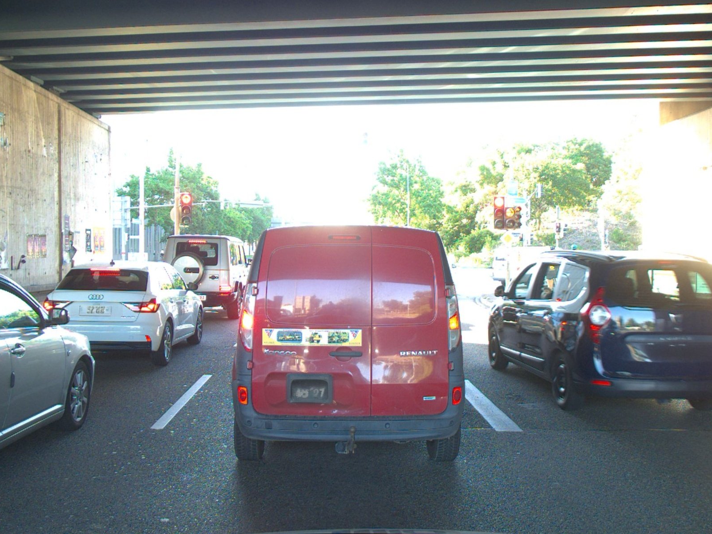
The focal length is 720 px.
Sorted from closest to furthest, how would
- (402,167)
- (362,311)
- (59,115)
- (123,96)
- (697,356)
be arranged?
(362,311)
(697,356)
(59,115)
(123,96)
(402,167)

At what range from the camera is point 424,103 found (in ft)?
61.1

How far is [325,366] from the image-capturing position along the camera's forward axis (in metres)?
5.03

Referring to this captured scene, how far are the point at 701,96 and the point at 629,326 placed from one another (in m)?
13.4

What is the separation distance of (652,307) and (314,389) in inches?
137

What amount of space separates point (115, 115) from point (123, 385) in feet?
42.0

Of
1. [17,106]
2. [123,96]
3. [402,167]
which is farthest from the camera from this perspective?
[402,167]

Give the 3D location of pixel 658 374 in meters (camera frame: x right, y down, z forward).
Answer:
(2.78, 0.94, 6.63)

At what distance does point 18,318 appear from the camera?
19.4 ft

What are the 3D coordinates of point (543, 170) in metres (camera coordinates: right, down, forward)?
(18.06, -8.90, 69.45)

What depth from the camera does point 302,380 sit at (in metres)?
5.05

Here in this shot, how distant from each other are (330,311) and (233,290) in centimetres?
1230

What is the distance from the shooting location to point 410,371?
5053mm

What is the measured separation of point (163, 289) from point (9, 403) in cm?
549

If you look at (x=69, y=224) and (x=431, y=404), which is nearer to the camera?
(x=431, y=404)

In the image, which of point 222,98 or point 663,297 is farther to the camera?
point 222,98

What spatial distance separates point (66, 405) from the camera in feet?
20.0

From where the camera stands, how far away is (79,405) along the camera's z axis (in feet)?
20.7

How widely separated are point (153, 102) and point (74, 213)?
3.43 meters

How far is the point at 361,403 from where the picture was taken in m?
5.06

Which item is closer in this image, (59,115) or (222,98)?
(59,115)

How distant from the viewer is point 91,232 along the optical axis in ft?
60.0

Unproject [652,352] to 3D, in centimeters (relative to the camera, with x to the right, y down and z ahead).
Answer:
(273, 74, 662)
